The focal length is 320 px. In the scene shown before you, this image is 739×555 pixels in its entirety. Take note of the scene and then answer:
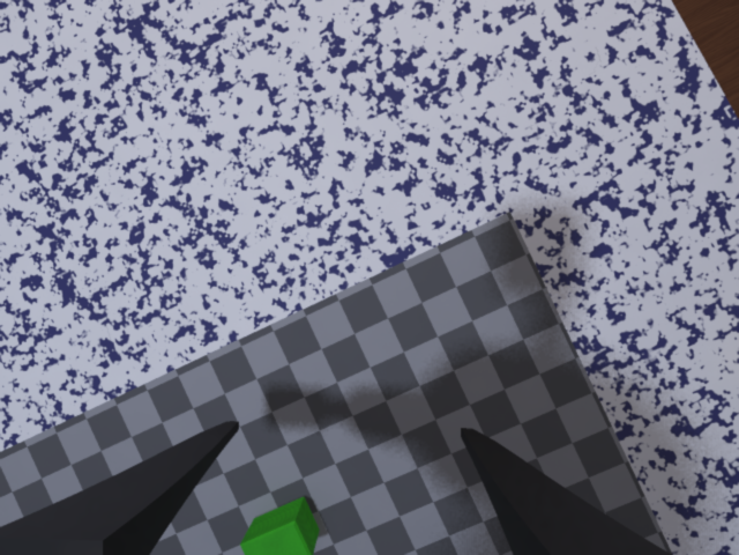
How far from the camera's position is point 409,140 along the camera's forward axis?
0.616 feet

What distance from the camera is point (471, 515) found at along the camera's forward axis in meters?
0.189

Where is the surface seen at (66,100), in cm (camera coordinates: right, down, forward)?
(-18.9, -11.0, 19.8)

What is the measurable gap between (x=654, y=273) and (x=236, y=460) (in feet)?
0.887

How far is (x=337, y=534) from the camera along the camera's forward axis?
0.193 m

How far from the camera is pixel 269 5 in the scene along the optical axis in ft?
0.626

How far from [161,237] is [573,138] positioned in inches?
9.92

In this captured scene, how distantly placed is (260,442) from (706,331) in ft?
0.878

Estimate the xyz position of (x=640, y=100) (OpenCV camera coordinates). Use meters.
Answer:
(0.154, -0.101, 0.181)

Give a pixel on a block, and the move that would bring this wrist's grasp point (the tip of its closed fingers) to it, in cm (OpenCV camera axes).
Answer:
(283, 531), offset (-3.7, 6.4, 1.7)

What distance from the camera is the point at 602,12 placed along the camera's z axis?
0.181 metres

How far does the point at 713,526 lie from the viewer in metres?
0.182

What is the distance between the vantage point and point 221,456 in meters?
0.196

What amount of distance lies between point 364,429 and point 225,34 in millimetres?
252

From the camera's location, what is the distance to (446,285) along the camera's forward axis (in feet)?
0.615
